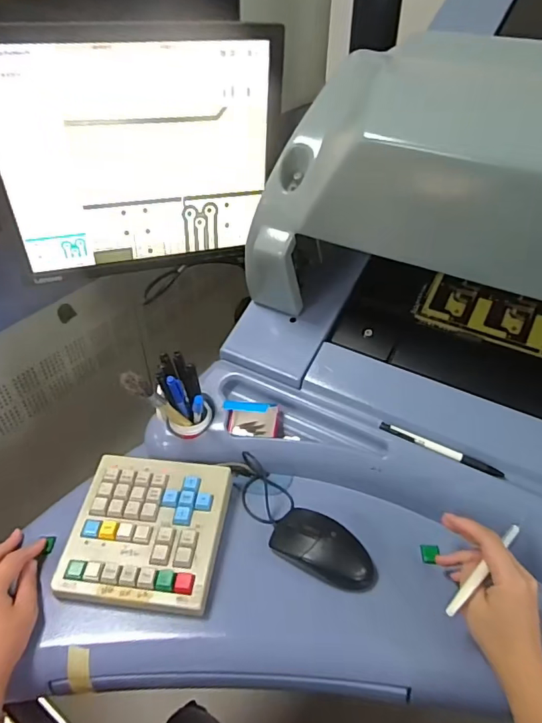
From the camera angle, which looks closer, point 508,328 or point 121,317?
point 508,328

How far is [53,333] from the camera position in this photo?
0.960 meters

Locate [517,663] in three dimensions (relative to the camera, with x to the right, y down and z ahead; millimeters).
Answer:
(208, 254, 411)

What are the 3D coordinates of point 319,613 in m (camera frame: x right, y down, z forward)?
(0.054, 0.276, 0.535)

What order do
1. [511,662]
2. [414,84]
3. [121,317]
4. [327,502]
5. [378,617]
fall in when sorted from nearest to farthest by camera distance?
[511,662]
[378,617]
[327,502]
[414,84]
[121,317]

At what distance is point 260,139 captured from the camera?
0.657m

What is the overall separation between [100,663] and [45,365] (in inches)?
25.08

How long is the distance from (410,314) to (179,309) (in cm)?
77.8

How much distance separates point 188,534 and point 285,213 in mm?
369

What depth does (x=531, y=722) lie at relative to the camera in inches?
15.60

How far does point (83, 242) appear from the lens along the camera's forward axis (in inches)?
26.68

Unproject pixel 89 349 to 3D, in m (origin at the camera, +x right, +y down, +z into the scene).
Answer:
(-0.384, -0.026, 1.032)

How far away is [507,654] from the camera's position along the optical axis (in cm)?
41.4

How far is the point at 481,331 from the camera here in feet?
1.949

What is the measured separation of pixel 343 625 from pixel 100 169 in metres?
0.617

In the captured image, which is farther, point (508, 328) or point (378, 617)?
point (508, 328)

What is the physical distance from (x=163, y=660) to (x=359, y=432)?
31.8 centimetres

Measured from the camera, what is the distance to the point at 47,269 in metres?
0.680

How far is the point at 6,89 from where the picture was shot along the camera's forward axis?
0.539 metres

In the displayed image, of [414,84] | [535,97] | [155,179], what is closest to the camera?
[155,179]

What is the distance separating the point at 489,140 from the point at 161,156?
63.9cm

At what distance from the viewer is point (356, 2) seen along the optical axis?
1.062 m

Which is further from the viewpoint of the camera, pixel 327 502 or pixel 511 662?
pixel 327 502
